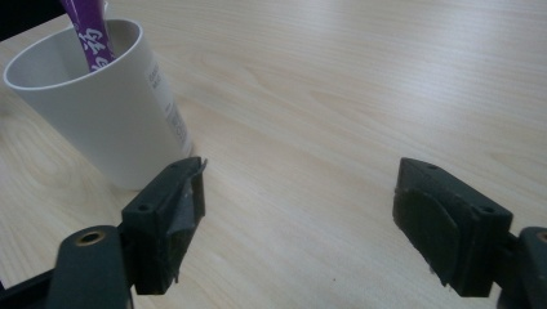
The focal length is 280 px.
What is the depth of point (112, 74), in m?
0.14
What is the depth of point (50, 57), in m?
0.18
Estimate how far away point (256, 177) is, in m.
0.21
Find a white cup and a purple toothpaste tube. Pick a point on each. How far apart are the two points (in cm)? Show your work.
White cup: pixel (109, 107), depth: about 15.3 cm
Purple toothpaste tube: pixel (89, 35), depth: about 15.5 cm
Gap in the image plane: about 4.2 cm
Depth gap = 15.5 - 15.3 = 0.2 cm
Straight-line distance = sqrt(gap in the image plane^2 + depth gap^2) = sqrt(4.2^2 + 0.2^2) = 4.2 cm
